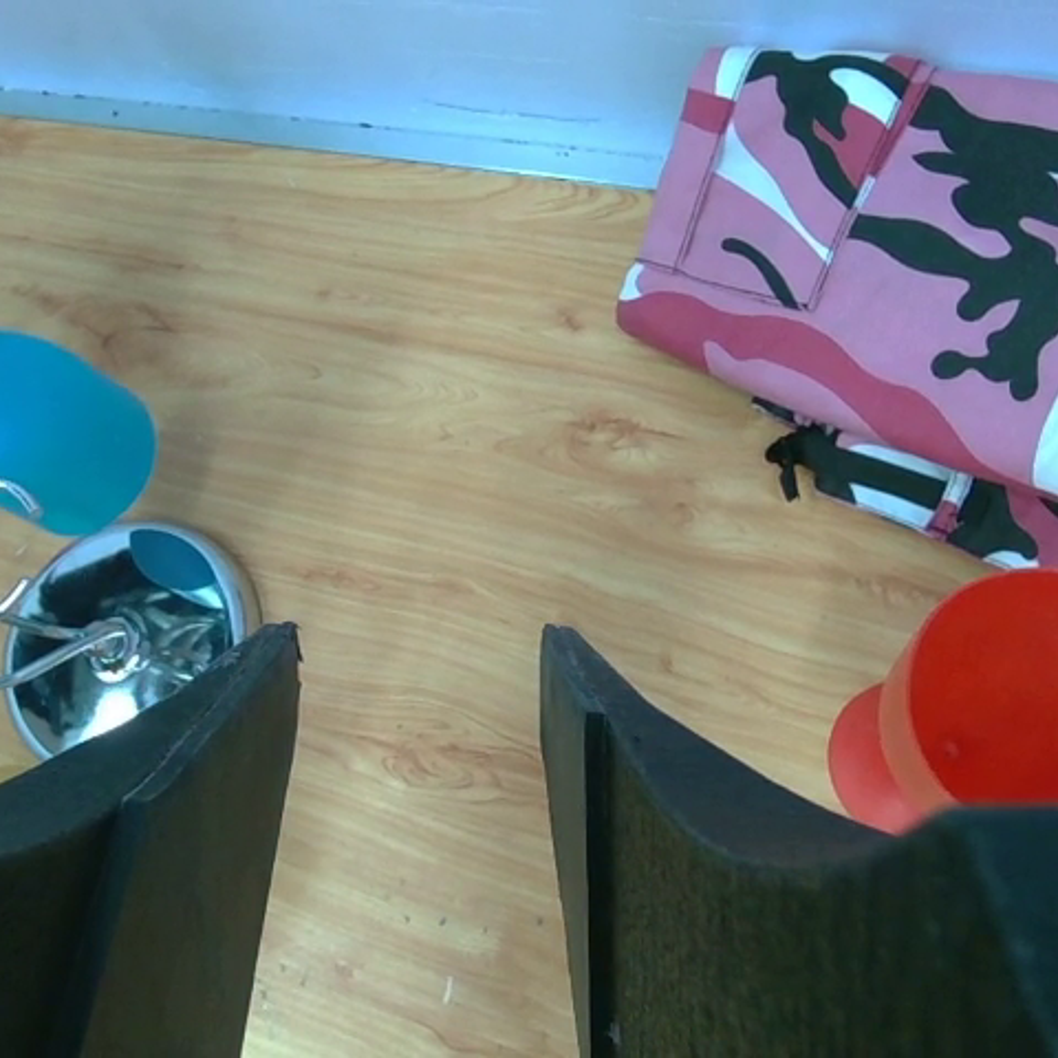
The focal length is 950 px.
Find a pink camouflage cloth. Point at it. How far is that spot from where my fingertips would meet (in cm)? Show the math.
Where the fingertips would meet: at (415, 648), depth ≈ 14.9 cm
Pink camouflage cloth: at (990, 265), depth ≈ 39.7 cm
Forward = object depth - fingertip depth = 39.7 - 14.9 = 24.8 cm
Right of the fingertips ≈ 23.3 cm
Down from the fingertips ≈ -12.8 cm
Distance = sqrt(forward^2 + right^2 + down^2) = sqrt(24.8^2 + 23.3^2 + (-12.8)^2) = 36.4 cm
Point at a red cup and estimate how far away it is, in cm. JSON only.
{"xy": [1043, 704], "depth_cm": 27.7}
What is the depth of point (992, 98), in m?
0.419
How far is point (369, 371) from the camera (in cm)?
54.2
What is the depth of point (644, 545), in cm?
47.7
